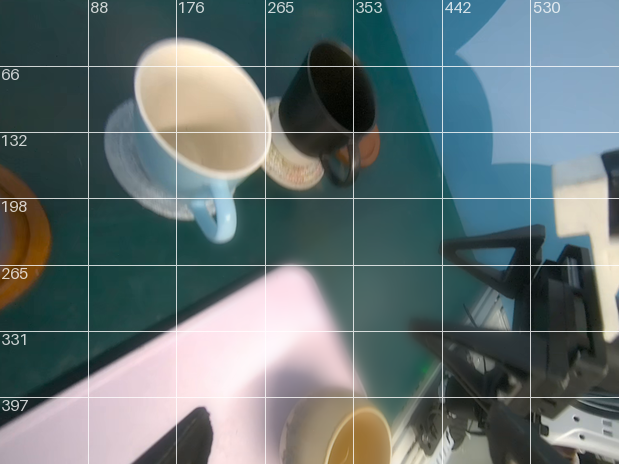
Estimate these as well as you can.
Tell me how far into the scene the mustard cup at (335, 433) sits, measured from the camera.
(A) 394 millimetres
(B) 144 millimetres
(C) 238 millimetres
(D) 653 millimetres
(C)
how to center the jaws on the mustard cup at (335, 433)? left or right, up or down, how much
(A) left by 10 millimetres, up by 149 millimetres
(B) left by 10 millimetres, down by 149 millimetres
(B)
